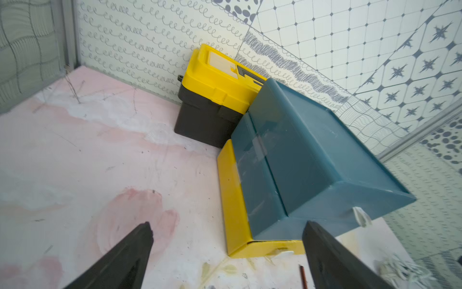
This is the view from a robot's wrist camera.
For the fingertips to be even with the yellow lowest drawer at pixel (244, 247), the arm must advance 91 millimetres.
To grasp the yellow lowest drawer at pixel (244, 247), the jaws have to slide right.
